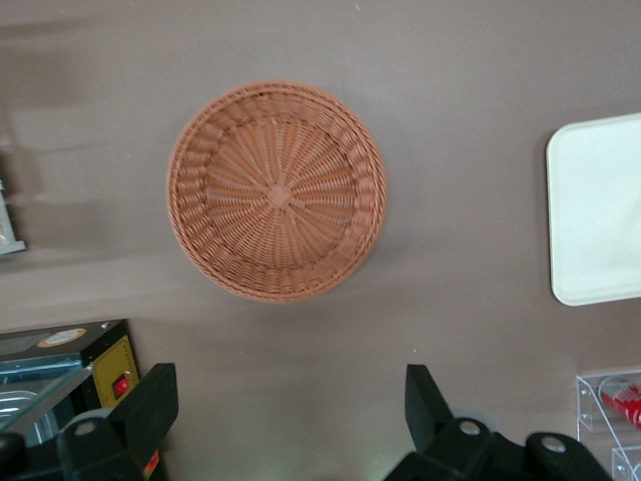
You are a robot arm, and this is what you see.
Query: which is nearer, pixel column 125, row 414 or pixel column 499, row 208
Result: pixel column 125, row 414
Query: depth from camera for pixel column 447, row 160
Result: 0.556 m
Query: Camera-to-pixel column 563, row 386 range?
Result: 0.622 m
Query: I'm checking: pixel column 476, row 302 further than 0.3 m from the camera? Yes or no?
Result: yes
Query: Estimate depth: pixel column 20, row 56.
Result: 0.542 m
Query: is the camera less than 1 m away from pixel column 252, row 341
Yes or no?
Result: yes
